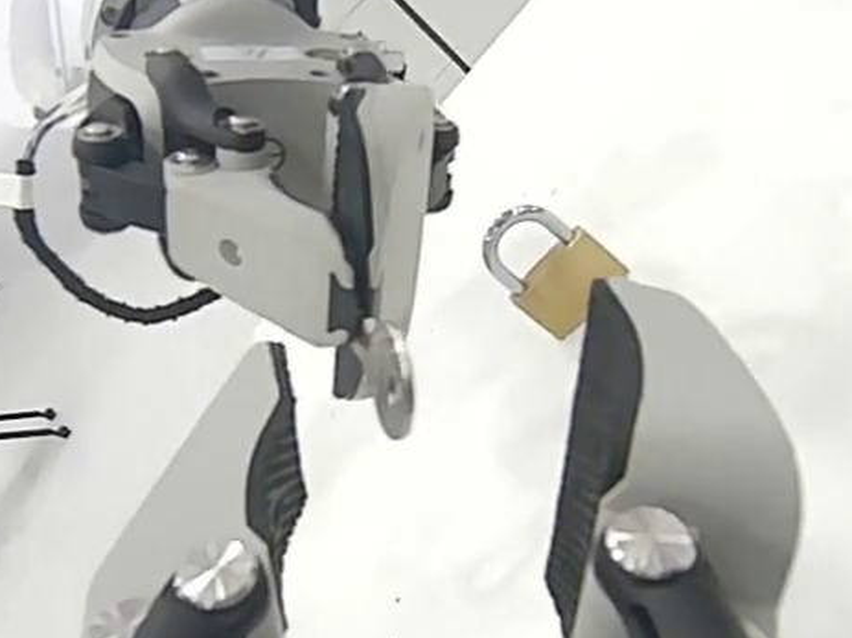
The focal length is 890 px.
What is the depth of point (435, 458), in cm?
43.1
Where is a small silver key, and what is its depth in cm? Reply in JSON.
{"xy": [392, 379], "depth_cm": 16.1}
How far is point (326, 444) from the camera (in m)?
0.529
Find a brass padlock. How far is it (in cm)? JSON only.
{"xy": [556, 269], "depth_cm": 39.0}
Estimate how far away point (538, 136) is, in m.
0.523
